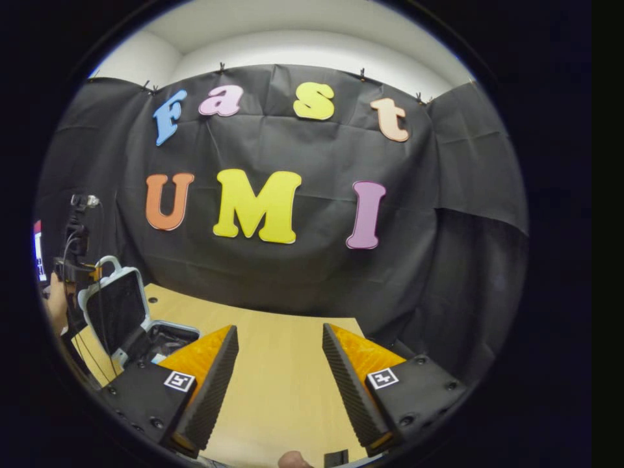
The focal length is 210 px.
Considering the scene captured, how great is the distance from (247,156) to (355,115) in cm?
54.2

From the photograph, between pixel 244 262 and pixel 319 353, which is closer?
pixel 319 353

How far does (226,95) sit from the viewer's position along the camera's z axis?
2.323 feet

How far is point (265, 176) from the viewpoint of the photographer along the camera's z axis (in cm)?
76.1

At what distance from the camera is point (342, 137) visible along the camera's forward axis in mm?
790

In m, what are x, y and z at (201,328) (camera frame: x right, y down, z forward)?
(-0.404, 0.413, 0.613)

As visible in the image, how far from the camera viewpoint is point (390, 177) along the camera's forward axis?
83.0 cm

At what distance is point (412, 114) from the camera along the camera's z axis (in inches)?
32.64

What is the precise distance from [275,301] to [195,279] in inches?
15.63

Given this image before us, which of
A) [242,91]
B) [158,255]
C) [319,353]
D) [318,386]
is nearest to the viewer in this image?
[318,386]

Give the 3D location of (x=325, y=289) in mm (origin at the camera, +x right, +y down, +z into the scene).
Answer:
(67, 275, 865)

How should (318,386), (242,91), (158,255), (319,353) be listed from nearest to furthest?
(318,386), (319,353), (242,91), (158,255)

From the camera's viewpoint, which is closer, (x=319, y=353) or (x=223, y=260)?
(x=319, y=353)

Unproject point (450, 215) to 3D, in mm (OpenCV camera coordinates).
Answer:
(732, -110, 878)

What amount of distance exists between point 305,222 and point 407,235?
497 mm

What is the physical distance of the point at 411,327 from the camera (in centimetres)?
97.5

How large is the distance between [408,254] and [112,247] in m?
1.712

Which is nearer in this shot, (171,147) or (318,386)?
(318,386)

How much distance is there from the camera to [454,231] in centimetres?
85.7

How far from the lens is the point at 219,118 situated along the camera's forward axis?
718mm

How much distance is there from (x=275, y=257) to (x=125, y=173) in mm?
1102

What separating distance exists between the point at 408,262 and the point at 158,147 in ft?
4.799

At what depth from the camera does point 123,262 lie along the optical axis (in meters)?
0.854
